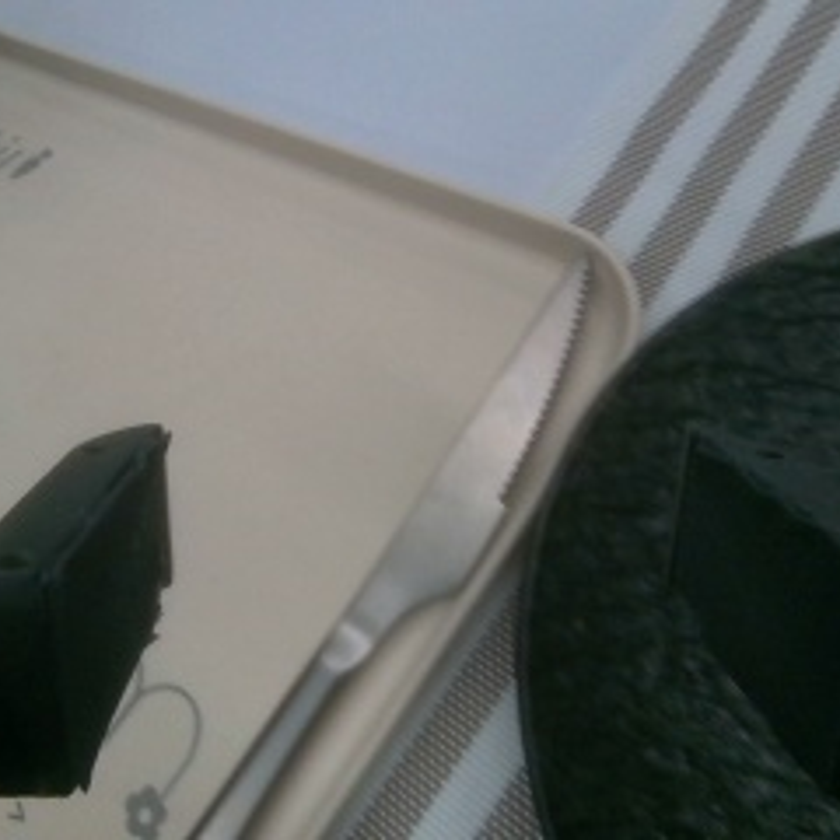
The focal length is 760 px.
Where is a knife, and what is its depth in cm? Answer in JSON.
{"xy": [435, 551], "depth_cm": 18.6}
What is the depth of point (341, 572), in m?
0.197
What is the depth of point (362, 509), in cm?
20.3
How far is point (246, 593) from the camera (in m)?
0.202
